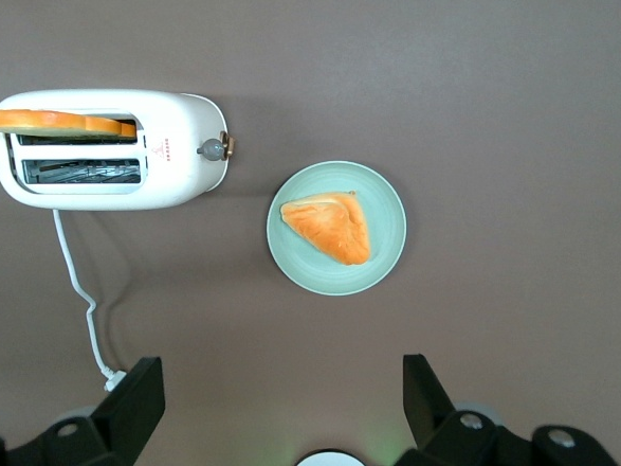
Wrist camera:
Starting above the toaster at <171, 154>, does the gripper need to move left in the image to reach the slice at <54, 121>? yes
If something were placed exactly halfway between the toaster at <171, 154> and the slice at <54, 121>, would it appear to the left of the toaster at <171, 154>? yes
